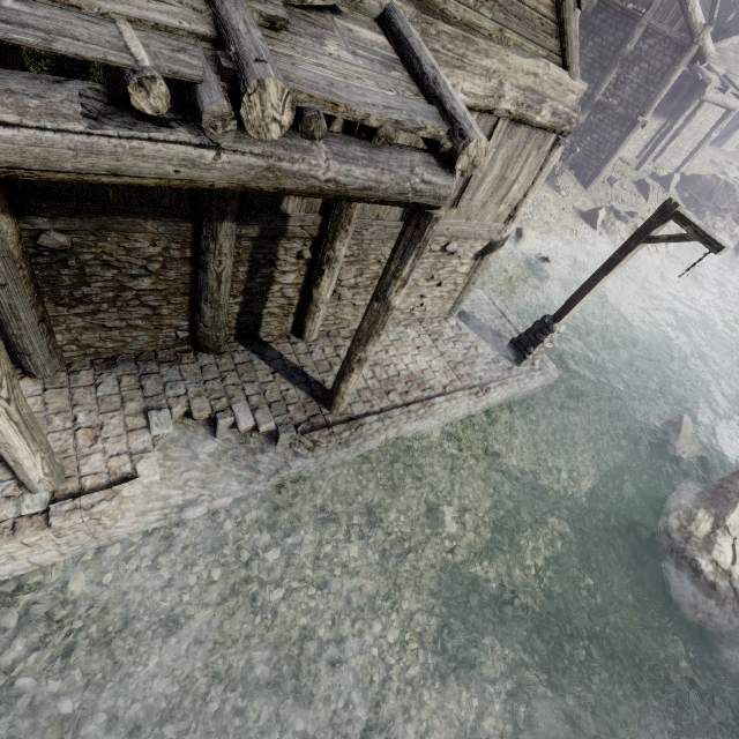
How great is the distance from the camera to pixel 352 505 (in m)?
7.85

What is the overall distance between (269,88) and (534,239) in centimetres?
1601

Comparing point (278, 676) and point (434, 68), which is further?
point (278, 676)

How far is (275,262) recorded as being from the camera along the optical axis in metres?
6.75

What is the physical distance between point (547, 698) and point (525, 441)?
5.56 metres

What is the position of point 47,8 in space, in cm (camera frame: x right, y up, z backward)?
(-199, 224, -229)

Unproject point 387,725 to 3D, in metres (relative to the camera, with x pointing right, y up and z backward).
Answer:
(0.29, -5.71, -5.93)

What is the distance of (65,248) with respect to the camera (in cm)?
489

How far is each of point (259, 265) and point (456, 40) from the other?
4.45m

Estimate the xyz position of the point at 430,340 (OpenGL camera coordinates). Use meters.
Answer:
(1.69, 0.82, -10.31)

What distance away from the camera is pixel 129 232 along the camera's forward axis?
16.9 feet

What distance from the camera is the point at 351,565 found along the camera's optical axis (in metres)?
7.16

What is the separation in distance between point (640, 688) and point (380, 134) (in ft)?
36.1

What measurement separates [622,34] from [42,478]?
25.6 meters

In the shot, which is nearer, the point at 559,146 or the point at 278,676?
the point at 278,676

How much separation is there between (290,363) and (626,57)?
21.5m

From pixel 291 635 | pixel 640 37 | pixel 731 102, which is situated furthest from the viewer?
pixel 731 102

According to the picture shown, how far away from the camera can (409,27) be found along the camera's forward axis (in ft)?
14.2

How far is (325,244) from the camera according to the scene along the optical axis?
6715 mm

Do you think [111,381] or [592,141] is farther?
[592,141]

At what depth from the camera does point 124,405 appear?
6262 millimetres

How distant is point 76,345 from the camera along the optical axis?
6219 millimetres

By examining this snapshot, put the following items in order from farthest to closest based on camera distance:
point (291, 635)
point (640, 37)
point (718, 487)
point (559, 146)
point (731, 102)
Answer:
point (731, 102) → point (640, 37) → point (718, 487) → point (559, 146) → point (291, 635)
